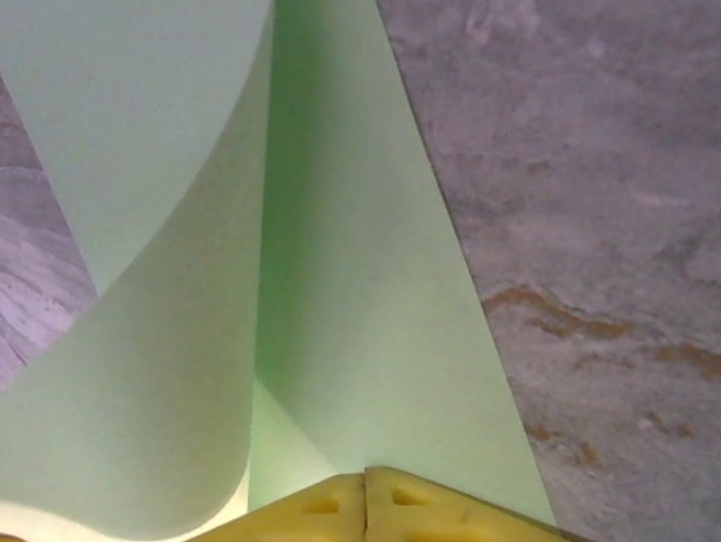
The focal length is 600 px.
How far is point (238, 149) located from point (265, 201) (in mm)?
12

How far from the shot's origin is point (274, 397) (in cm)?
10.4

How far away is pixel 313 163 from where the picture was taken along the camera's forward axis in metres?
0.077

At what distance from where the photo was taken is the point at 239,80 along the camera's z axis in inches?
3.28

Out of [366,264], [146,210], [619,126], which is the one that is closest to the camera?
[619,126]

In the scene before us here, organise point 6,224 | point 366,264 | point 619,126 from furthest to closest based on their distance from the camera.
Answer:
point 6,224
point 366,264
point 619,126

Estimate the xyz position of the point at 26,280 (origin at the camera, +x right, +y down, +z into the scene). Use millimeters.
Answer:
(-99, 3, 177)

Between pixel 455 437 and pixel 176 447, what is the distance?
0.040 m

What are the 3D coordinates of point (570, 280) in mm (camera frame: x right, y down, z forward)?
(21, 1, 60)

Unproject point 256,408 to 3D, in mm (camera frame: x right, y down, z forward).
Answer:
(-19, 25, 109)

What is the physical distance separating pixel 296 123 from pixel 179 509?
6.1cm

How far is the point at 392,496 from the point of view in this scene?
0.082 m

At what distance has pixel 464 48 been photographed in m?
0.059

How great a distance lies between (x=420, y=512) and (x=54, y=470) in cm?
5.0

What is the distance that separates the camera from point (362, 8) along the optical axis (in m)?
0.065

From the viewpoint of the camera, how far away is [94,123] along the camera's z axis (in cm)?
11.5

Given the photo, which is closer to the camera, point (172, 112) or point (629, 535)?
point (629, 535)

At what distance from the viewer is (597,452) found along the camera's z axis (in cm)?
6.4

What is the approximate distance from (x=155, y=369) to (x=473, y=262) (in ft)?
0.144

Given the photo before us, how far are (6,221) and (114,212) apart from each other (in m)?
0.069

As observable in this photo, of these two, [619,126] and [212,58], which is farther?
[212,58]

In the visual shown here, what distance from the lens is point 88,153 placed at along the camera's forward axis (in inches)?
4.78

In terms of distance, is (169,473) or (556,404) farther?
(169,473)
